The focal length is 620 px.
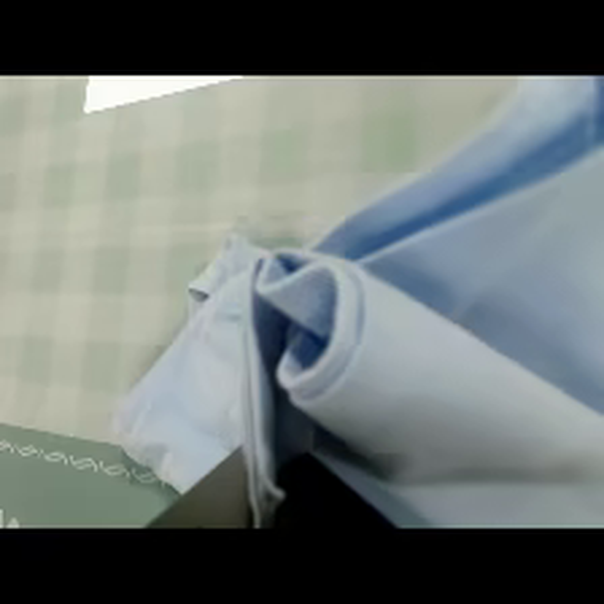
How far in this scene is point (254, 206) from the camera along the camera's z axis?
45.7cm

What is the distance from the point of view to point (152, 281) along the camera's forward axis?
0.496m

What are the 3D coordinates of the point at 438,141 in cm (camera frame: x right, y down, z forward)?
(11.1, -12.2, 39.0)

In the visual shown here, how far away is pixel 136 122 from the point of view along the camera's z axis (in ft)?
1.760

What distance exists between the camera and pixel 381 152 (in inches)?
16.13

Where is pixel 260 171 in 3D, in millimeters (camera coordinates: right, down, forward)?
(-2, -122, 459)

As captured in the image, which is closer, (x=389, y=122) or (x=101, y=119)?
(x=389, y=122)

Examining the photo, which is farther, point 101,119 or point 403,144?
point 101,119

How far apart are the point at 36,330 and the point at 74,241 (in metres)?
0.088

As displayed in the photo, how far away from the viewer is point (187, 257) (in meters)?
0.482

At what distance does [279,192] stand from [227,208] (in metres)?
0.045

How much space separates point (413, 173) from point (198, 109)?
19.9 cm

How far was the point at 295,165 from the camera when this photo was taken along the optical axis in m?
0.443

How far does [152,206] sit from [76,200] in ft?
0.306

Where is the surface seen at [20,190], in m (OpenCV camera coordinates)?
(-0.236, -0.142, 0.605)

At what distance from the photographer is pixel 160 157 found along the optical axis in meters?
0.515

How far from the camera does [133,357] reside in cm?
49.4

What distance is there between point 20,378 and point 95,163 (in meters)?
0.207

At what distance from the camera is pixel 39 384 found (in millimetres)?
549

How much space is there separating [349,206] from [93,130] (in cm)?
27.7
